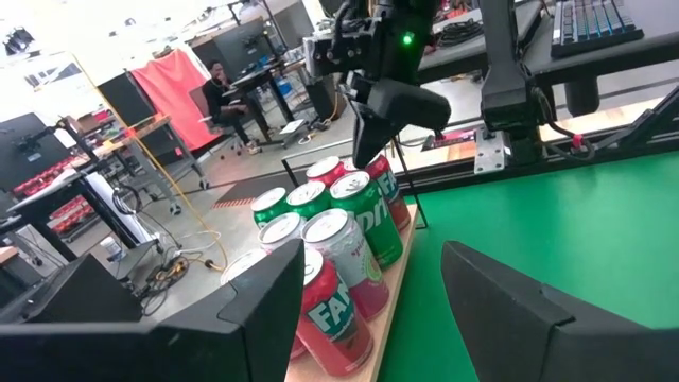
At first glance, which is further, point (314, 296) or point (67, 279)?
point (67, 279)

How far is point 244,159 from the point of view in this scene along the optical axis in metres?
4.559

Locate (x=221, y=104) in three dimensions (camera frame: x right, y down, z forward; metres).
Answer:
(-1.502, -1.107, 4.243)

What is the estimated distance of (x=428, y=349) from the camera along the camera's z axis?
0.382m

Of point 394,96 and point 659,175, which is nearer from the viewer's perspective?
point 394,96

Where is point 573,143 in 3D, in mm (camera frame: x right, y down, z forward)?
(361, -78, 531)

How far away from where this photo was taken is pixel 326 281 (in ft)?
0.986

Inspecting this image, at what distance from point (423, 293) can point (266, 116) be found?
15.659ft

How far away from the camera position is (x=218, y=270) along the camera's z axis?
2.498 metres

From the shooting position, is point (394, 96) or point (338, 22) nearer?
point (394, 96)

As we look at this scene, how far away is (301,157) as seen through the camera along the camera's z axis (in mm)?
3713

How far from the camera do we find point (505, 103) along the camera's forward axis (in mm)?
512

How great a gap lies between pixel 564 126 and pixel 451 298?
0.670m

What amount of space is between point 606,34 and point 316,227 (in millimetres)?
734

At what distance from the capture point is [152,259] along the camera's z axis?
10.183ft

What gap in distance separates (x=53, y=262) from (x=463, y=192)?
3424 millimetres

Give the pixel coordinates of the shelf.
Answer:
[371, 319]

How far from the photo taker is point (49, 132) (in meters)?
2.672
